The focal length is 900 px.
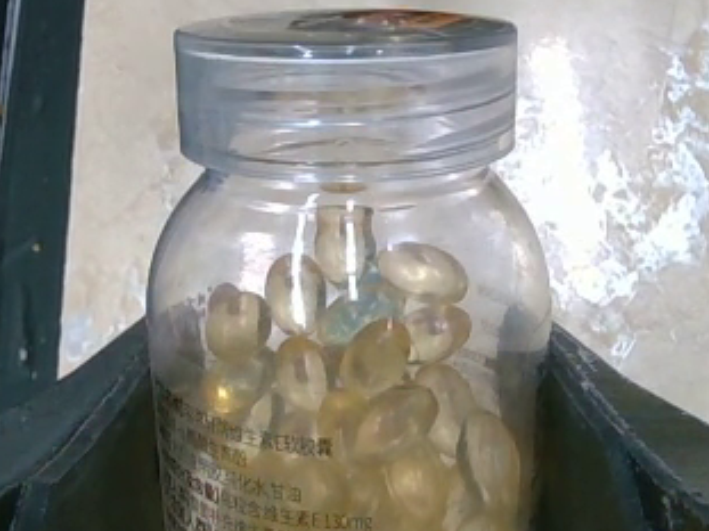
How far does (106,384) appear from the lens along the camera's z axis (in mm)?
105

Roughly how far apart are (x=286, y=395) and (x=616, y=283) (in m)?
0.260

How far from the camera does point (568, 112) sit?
355mm

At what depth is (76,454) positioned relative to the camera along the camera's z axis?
8.6cm

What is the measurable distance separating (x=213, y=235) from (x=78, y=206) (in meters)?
0.294

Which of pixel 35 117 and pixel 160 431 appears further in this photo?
pixel 35 117

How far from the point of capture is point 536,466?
0.401ft

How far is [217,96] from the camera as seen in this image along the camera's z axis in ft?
0.297

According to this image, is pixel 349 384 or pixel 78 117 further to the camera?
pixel 78 117

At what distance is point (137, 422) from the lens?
0.105 metres

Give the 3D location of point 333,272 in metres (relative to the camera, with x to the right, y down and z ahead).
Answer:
(-0.002, 0.001, 0.093)

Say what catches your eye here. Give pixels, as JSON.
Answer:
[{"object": "clear pill bottle", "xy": [345, 183]}]

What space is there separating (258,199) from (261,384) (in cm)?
1.9

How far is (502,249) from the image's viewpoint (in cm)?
10.1

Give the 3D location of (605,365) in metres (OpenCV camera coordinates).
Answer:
(0.032, 0.013, 0.116)

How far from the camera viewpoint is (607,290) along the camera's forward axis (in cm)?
33.2

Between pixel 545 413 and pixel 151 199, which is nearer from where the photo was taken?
pixel 545 413

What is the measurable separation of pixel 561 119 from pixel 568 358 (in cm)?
25.4
